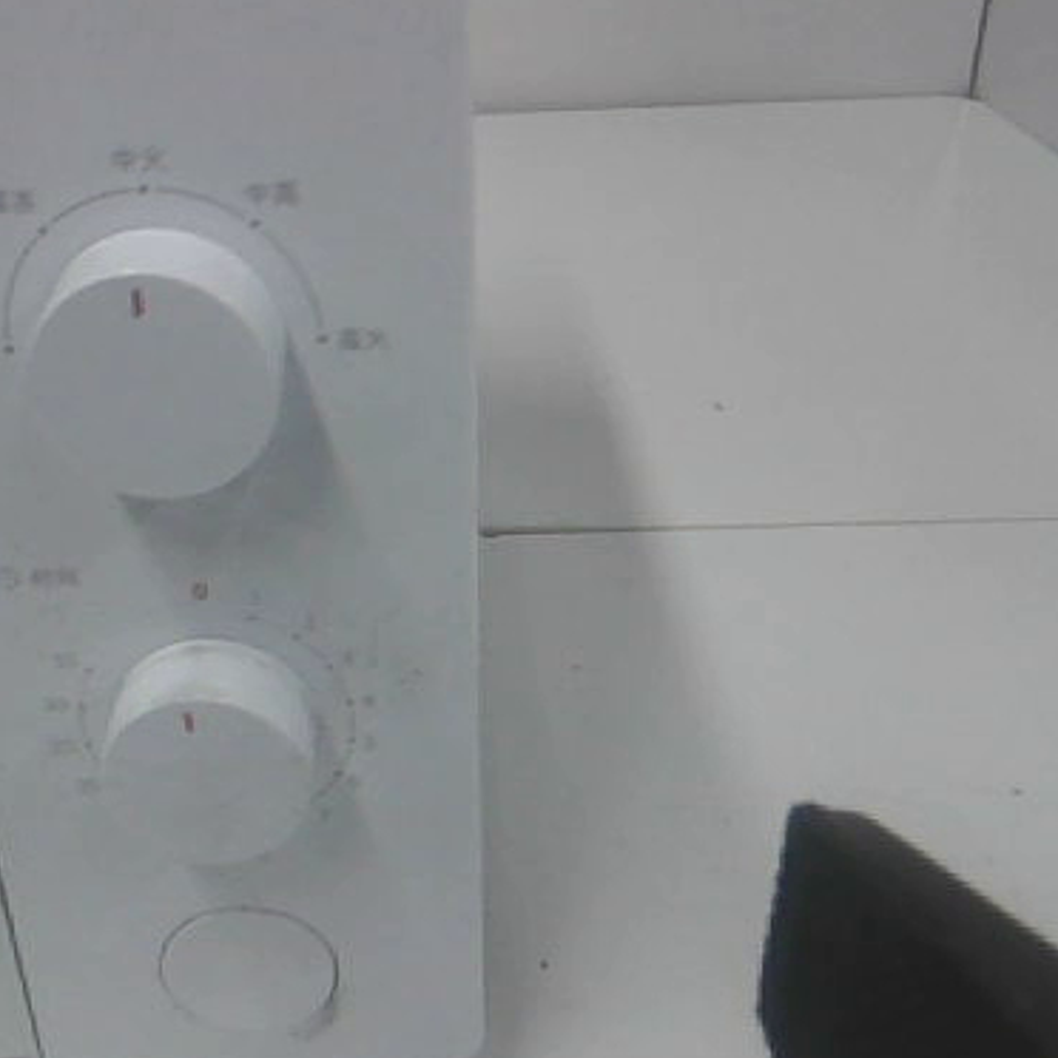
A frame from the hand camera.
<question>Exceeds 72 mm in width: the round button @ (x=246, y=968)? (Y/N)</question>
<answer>N</answer>
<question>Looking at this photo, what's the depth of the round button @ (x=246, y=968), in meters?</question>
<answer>About 0.283 m</answer>
